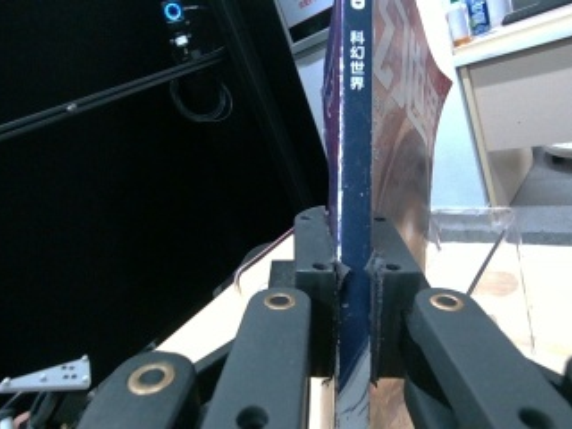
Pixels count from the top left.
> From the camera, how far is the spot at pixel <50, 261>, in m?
1.254
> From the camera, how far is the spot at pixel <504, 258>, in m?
0.310
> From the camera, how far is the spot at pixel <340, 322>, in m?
0.084
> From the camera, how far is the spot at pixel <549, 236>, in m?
1.429
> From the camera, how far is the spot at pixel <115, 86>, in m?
1.365
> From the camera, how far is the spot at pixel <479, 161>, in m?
1.529
